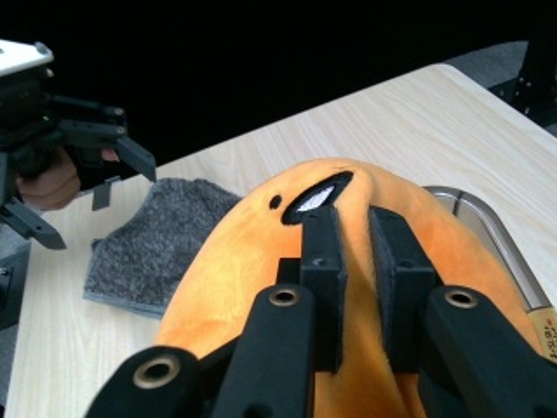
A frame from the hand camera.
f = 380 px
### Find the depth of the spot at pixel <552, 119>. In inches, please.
Its depth is about 53 in.

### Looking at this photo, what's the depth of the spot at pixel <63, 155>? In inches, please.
14 in or so.

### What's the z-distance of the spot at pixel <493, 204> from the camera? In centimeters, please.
I'd say 36 cm.

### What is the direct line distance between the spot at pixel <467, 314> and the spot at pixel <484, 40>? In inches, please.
That's roughly 63 in.

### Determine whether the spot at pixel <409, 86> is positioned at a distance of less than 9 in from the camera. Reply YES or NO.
NO

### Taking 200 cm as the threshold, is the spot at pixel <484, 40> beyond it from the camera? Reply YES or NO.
NO

